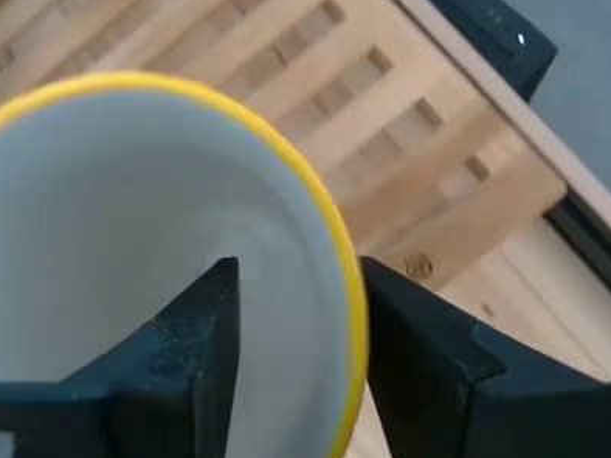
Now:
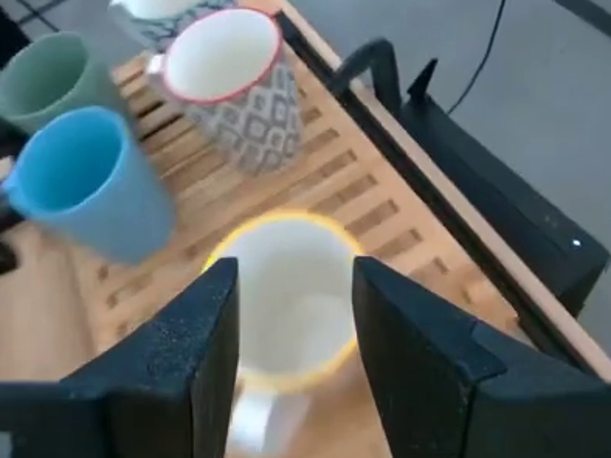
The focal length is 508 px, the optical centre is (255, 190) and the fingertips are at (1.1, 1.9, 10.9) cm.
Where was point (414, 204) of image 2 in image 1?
[370, 4]
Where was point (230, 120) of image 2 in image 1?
out of view
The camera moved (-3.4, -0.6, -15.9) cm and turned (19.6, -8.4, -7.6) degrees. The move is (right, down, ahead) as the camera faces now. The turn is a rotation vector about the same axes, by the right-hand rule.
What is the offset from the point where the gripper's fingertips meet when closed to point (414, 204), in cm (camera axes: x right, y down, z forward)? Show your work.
Same point in image 1: (370, 4)
Lens distortion: small
Corrected for the turn = (370, 4) rotated by (-19.6, 8.4, 7.6) degrees = (455, 202)
Parallax in x = 455 - 414 = 41 px
Pixels from centre = 455 - 255 = 200 px
Depth = (focal length * move right - pixels from centre * move ahead) / parallax = (508 * (-3.4) - 200 * (-15.9)) / 41 = (-1727.2 - (-3180)) / 41 = 1452.8 / 41 = 35.4 cm
Right of the camera = (x - centre x) * depth / focal length = (414 - 255) * 35.4 / 508 = 11.1 cm
Down from the camera = (y - centre y) * depth / focal length = (204 - 190) * 35.4 / 508 = 1.0 cm
Offset = (right, down, depth) - fingertips = (11.1, 1.0, 35.4) - (1.1, 1.9, 10.9) = (10.0, -0.9, 24.5) cm
If I closed now, would that point be between the fingertips? no
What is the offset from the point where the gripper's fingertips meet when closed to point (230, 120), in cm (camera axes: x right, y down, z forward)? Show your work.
Same point in image 1: out of view, so can't triangulate
Depth by eye: about 32.9 cm
Right of the camera = (x - centre x) * depth / focal length = (230 - 255) * 32.9 / 508 = -1.6 cm
Down from the camera = (y - centre y) * depth / focal length = (120 - 190) * 32.9 / 508 = -4.5 cm
Offset = (right, down, depth) - fingertips = (-1.6, -4.5, 32.9) - (1.1, 1.9, 10.9) = (-2.7, -6.4, 22.0) cm
If I closed now, would that point be between the fingertips? no
